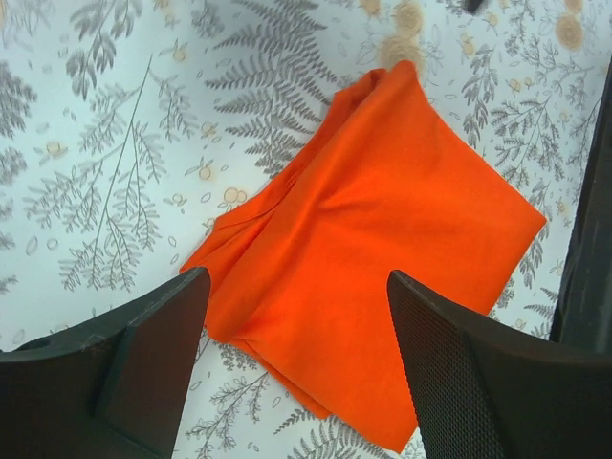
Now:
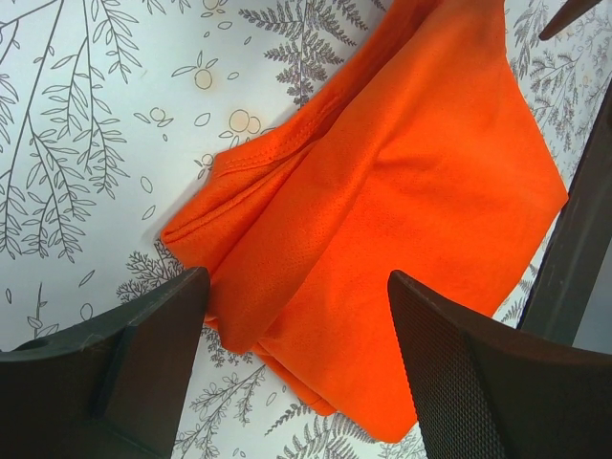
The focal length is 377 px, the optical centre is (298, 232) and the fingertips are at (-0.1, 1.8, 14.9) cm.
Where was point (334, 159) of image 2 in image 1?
[284, 209]
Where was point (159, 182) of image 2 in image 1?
[180, 239]
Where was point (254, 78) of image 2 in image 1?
[239, 167]
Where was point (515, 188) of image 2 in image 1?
[469, 217]
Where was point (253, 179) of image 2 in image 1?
[239, 230]
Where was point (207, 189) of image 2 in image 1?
[208, 240]
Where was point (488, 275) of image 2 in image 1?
[456, 292]
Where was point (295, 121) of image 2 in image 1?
[269, 189]
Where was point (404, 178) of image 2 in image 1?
[352, 219]
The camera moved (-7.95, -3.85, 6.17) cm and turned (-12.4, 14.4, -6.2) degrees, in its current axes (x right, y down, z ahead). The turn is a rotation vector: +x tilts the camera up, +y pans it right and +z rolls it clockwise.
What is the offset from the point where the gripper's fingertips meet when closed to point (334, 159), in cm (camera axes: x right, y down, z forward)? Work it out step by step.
In image 1: (284, 209)
Lens distortion: small
Corrected for the turn = (284, 209) rotated by (12.4, -14.4, 6.2) degrees = (191, 115)
Parallax in x = 191 - 334 = -143 px
Pixels from centre = 191 - 298 = -107 px
Depth = (focal length * move right - pixels from centre * move ahead) / parallax = (377 * (-7.95) - (-107) * 6.17) / (-143) = (-2997.15 - (-660.19)) / (-143) = -2336.96 / (-143) = 16.3 cm
Right of the camera = (x - centre x) * depth / focal length = (334 - 298) * 16.3 / 377 = 1.6 cm
Down from the camera = (y - centre y) * depth / focal length = (159 - 232) * 16.3 / 377 = -3.2 cm
From the fingertips = (right, down, depth) - fingertips = (1.6, -3.2, 16.3) - (-0.1, 1.8, 14.9) = (1.7, -5.0, 1.4) cm
Is that point where the fingertips would close? no
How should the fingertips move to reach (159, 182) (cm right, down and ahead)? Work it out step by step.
In image 1: (180, 239)
Lens distortion: small
Corrected for the turn = (180, 239) rotated by (12.4, -14.4, 6.2) degrees = (64, 131)
Parallax in x = 64 - 159 = -95 px
Pixels from centre = 64 - 298 = -234 px
Depth = (focal length * move right - pixels from centre * move ahead) / parallax = (377 * (-7.95) - (-234) * 6.17) / (-95) = (-2997.15 - (-1443.78)) / (-95) = -1553.37 / (-95) = 16.4 cm
Right of the camera = (x - centre x) * depth / focal length = (159 - 298) * 16.4 / 377 = -6.0 cm
Down from the camera = (y - centre y) * depth / focal length = (182 - 232) * 16.4 / 377 = -2.2 cm
From the fingertips = (right, down, depth) - fingertips = (-6.0, -2.2, 16.4) - (-0.1, 1.8, 14.9) = (-5.9, -4.0, 1.5) cm
Is that point where the fingertips would close? no
